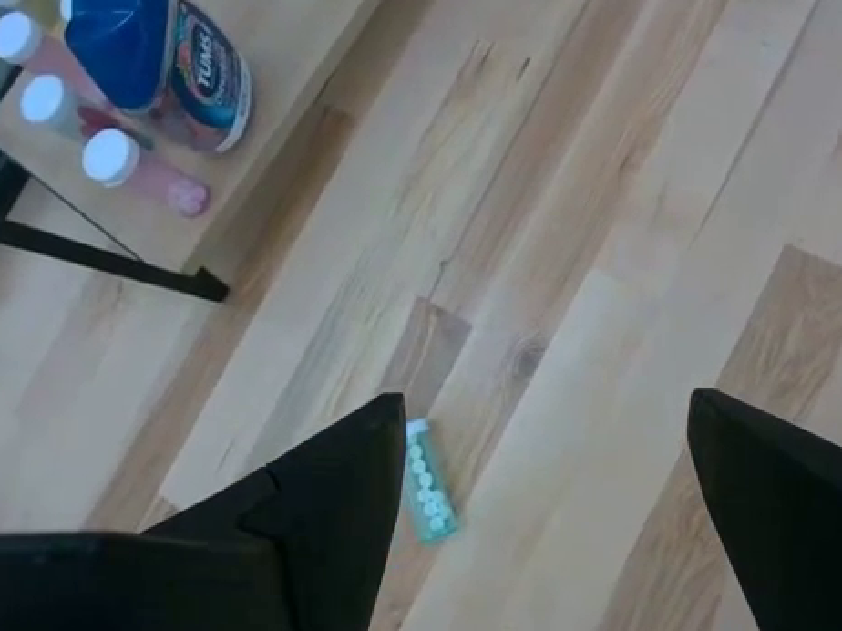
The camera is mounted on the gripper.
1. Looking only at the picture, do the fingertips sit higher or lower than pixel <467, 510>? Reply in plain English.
The fingertips are higher in the picture.
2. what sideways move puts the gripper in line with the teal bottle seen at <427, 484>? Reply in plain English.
Compared with the fingertips, the teal bottle seen at <427, 484> sits off to the side by 0.046 metres left.
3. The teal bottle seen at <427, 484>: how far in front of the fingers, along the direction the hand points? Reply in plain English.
In the gripper's forward direction, the gap from the tips to the teal bottle seen at <427, 484> measures 0.175 metres.
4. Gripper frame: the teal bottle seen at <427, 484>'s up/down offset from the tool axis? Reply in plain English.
To bring the jaws onto the teal bottle seen at <427, 484> vertically in the wrist view, the gripper should travel 0.140 metres down.
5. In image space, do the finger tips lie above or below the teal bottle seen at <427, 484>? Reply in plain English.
In the image, the finger tips are above the teal bottle seen at <427, 484>.
